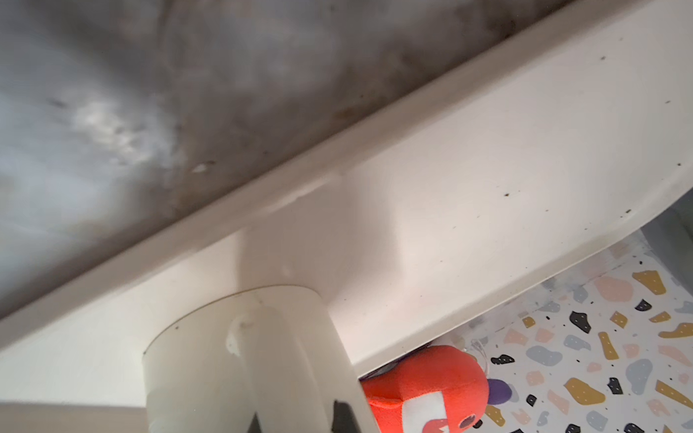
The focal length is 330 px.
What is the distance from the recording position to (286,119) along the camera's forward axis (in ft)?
0.24

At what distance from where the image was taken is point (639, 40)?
10.7 centimetres

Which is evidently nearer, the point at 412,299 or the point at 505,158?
the point at 505,158

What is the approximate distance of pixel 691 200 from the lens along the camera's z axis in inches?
11.26

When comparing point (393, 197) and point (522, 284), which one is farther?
point (522, 284)

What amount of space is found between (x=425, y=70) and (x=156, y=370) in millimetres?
117

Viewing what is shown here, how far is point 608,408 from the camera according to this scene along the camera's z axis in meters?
0.67

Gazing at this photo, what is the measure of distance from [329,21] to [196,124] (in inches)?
1.25

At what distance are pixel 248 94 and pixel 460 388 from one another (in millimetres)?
394

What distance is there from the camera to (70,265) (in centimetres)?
7.4

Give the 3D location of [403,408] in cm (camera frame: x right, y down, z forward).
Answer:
(6.4, 20.6, 38.0)

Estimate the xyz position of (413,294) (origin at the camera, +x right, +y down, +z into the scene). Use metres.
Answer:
(0.041, 0.048, 0.217)

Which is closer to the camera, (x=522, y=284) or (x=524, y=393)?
(x=522, y=284)

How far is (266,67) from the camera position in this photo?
6.4 cm

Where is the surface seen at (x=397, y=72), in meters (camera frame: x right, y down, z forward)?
(0.011, -0.030, 0.080)

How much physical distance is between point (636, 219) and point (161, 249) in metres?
0.37

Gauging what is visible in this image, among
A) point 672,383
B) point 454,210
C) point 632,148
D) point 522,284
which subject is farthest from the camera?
point 672,383

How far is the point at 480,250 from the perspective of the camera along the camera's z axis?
20.3 centimetres

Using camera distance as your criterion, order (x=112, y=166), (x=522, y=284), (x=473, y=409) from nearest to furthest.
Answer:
(x=112, y=166) < (x=522, y=284) < (x=473, y=409)

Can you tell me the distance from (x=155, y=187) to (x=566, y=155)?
0.15 m

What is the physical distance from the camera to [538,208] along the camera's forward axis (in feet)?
0.63

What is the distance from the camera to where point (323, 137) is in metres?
0.08

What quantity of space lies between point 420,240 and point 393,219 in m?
0.03
